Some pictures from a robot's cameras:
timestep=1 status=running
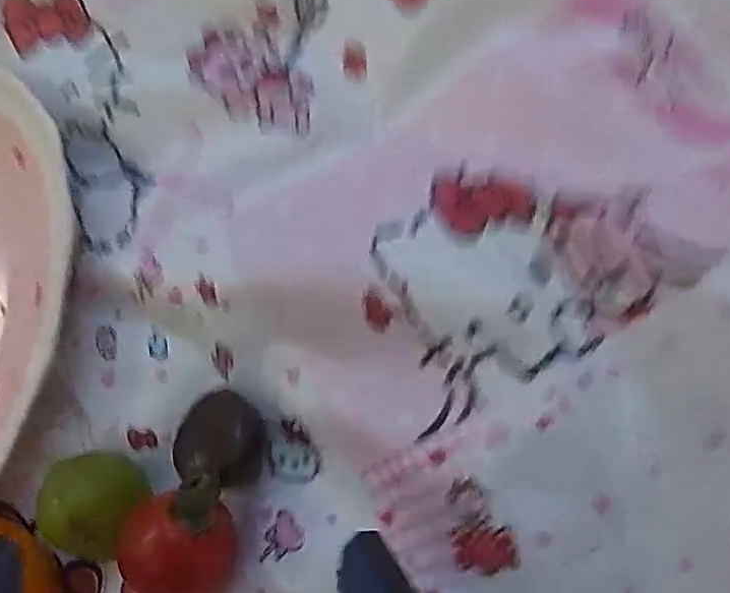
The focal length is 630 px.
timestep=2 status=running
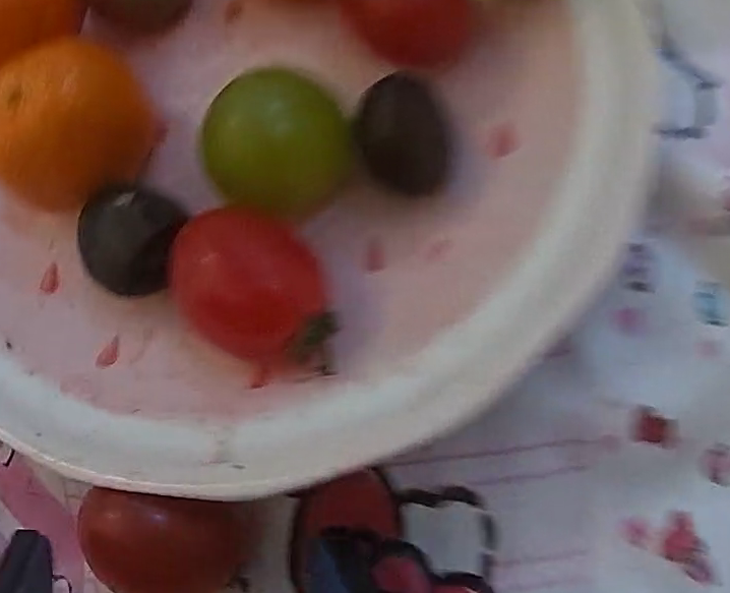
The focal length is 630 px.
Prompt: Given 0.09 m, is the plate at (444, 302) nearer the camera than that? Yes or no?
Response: no

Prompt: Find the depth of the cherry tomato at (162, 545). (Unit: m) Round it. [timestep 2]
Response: 0.11 m

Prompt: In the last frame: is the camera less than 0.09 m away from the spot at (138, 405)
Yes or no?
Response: no

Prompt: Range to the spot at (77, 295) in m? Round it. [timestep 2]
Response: 0.14 m

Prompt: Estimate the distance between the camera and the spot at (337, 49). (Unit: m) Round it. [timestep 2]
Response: 0.15 m

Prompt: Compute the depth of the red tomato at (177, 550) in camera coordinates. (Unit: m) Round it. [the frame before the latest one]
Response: 0.13 m

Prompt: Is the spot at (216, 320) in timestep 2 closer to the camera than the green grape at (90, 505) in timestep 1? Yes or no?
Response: yes

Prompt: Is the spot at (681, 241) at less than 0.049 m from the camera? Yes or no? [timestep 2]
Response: no

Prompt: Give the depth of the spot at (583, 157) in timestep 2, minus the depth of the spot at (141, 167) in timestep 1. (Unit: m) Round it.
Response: -0.07 m

